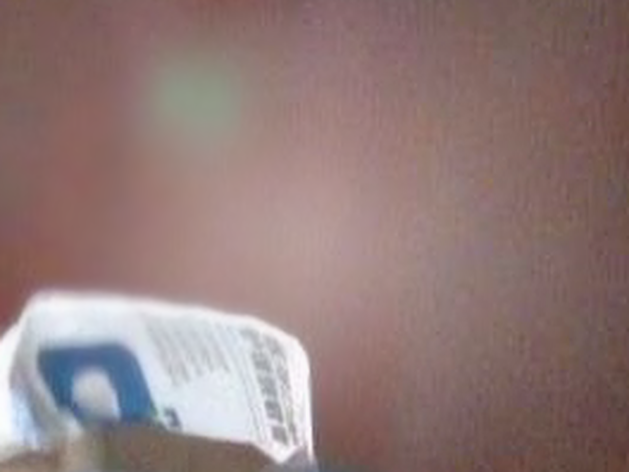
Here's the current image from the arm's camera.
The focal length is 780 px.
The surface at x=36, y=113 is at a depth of fifty-seven centimetres.
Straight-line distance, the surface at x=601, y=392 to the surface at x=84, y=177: thirty-nine centimetres.
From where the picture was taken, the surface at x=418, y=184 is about fifty-one centimetres away.
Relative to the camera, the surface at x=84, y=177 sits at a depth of fifty-eight centimetres.
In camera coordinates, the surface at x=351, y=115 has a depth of fifty-one centimetres.
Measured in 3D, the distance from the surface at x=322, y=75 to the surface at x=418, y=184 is eight centimetres.
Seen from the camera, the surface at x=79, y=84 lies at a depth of fifty-five centimetres.
